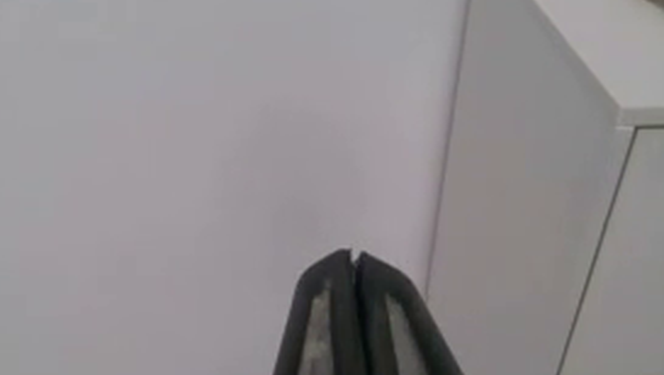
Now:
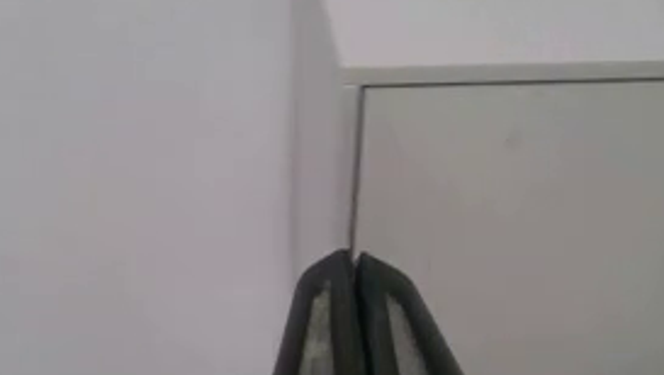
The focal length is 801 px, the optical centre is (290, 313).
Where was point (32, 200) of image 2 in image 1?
[159, 226]
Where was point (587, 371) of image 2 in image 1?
out of view
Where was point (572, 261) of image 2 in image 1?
out of view
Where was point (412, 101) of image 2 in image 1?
out of view
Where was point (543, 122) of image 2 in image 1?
out of view
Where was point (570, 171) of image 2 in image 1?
out of view
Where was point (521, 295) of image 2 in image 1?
out of view
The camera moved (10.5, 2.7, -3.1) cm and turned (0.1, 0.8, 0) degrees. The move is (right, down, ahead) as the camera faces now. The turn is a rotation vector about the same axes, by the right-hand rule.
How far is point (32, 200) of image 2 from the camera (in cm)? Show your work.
Match in image 1: (159, 226)
Lens distortion: small
With the camera's turn undone = (159, 226) rotated by (-0.1, -0.8, 0) degrees = (148, 227)
Shift in x = 148 - 32 = 116 px
Pixels from centre = 148 - 290 = -142 px
Depth = (focal length * move right - pixels from centre * move ahead) / shift = (801 * 10.5 - (-142) * (-3.1)) / 116 = (8410.5 - 440.2) / 116 = 7970.3 / 116 = 68.7 cm
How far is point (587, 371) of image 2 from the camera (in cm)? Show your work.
Match in image 1: out of view, so can't triangulate
Depth ≈ 51.6 cm
